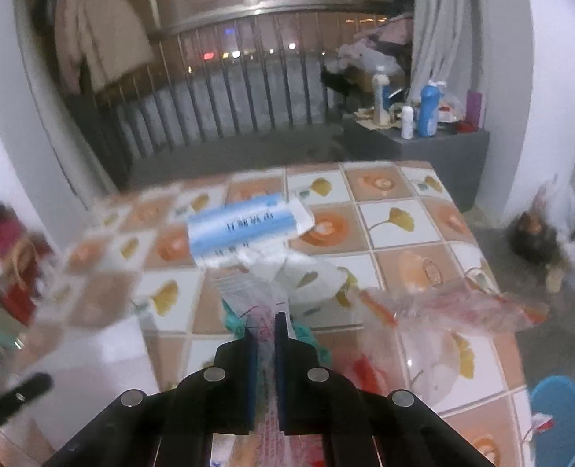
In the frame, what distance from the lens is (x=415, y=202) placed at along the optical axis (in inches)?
14.52

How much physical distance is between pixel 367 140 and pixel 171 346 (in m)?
0.866

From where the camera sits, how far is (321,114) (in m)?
2.052

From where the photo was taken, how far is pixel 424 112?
2.386 ft

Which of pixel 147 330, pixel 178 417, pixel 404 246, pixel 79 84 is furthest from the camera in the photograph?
pixel 79 84

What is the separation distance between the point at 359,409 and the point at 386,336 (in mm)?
172

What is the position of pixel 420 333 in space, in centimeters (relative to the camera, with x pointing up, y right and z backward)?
(-8.6, 11.9, -21.0)

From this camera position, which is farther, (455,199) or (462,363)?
(455,199)

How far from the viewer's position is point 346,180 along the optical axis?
43.0 cm

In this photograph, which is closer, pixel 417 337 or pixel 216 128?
pixel 417 337

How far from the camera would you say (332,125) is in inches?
80.32

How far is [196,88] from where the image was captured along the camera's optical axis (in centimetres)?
186.1

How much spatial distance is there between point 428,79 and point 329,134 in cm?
100.1

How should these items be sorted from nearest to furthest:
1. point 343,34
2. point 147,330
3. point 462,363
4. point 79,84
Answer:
1. point 462,363
2. point 147,330
3. point 79,84
4. point 343,34

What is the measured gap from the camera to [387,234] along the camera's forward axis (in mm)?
324

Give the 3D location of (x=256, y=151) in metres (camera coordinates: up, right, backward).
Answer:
(0.562, -0.208, -1.799)

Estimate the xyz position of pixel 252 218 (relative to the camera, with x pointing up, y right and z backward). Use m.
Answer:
(0.019, -0.042, -0.330)

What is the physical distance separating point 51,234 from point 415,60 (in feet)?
5.908

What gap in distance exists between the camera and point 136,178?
5.850 ft

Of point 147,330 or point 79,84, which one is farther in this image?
point 79,84

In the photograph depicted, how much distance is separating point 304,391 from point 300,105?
7.259ft

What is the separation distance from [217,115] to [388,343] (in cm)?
219.1

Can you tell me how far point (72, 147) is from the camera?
3.251ft
